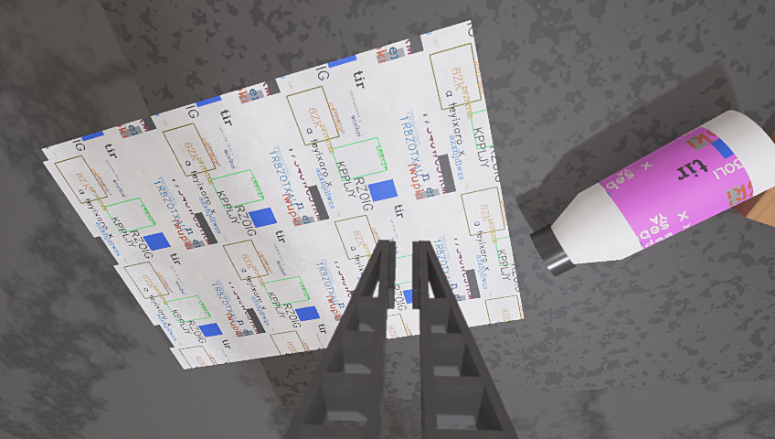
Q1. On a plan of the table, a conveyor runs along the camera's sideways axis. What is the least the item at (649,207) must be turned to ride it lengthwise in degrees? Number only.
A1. 38

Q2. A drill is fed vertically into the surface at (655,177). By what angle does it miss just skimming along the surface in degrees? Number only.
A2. 33

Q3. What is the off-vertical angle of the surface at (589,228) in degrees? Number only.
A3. 46

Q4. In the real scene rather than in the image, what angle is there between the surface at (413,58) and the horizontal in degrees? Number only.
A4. 0

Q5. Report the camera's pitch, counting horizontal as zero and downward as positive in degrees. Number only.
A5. 61

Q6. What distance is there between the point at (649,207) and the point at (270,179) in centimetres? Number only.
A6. 22.4

